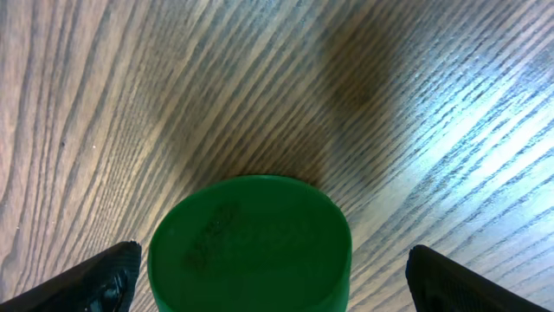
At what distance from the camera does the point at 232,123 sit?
0.11 metres

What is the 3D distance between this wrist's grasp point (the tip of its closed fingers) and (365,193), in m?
0.05

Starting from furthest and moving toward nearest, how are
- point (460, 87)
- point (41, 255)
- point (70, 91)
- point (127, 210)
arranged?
point (41, 255) → point (127, 210) → point (70, 91) → point (460, 87)

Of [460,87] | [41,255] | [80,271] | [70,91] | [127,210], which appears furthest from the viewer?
[41,255]

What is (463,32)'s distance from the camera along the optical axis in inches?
3.28

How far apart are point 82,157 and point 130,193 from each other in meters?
0.03

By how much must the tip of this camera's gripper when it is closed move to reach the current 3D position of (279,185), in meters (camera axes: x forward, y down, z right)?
(0.021, -0.022, 0.002)

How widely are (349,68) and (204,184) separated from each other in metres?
0.08

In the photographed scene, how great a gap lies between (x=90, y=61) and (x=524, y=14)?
14.8cm

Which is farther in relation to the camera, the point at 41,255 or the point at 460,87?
the point at 41,255

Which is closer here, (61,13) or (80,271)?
(80,271)

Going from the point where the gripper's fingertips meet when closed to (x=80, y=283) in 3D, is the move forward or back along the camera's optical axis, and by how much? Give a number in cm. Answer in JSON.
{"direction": "back", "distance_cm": 2.7}

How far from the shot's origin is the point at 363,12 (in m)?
0.09

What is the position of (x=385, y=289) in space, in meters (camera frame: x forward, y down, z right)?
(0.145, 0.070, 0.058)

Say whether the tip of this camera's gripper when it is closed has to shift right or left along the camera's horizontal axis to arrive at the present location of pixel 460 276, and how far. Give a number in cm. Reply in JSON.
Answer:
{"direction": "right", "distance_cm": 4.7}

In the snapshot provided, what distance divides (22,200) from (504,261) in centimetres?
25.6

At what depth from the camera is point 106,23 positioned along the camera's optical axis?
0.335ft

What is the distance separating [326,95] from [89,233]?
0.16 meters

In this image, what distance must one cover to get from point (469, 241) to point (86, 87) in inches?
6.98

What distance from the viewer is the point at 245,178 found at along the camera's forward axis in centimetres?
11.8

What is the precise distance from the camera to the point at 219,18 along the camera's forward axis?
94 mm

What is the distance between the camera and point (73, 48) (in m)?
0.11

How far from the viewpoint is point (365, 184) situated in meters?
0.12

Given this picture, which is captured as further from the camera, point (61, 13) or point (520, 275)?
point (520, 275)

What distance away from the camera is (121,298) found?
86mm

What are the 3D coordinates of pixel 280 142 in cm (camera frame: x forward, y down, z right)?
(11.3, -0.5, 0.3)

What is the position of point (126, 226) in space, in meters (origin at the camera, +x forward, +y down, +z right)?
(0.159, 0.041, -0.084)
